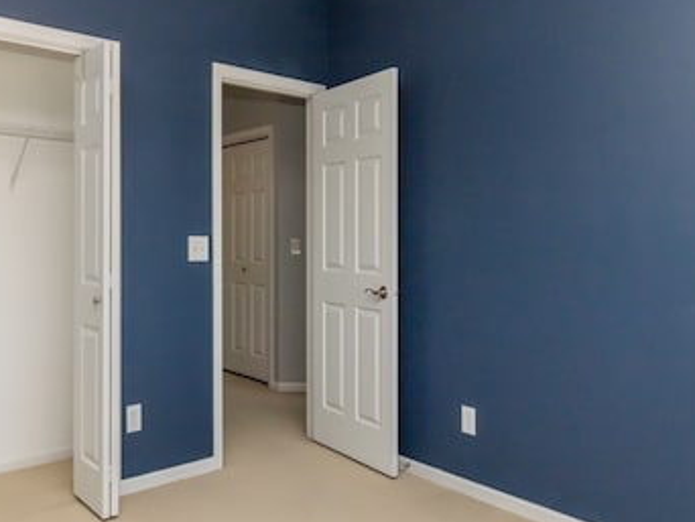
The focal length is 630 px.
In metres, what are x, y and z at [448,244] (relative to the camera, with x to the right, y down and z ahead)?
(0.48, -0.08, 3.25)

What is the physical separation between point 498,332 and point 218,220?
1.51 meters

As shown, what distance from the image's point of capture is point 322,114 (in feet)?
12.0

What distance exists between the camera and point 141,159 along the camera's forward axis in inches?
119

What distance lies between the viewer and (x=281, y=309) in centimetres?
534

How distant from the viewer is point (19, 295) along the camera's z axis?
10.5 ft

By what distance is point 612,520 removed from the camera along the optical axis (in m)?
2.67

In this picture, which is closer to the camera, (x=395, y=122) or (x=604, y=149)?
(x=604, y=149)

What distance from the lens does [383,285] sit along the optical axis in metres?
3.32

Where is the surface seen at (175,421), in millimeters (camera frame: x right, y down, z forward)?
(-888, 823, 3151)

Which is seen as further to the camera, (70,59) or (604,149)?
(70,59)

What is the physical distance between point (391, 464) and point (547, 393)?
899mm

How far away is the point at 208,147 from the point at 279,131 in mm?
2175

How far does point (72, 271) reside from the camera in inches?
133

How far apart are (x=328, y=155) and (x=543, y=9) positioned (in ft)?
4.30

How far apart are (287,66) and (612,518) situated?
108 inches

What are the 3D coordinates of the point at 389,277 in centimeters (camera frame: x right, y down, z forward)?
(20, 8, 329)

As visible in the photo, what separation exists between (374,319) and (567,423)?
104 centimetres

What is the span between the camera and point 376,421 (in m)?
3.38

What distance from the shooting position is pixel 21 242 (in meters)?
3.22
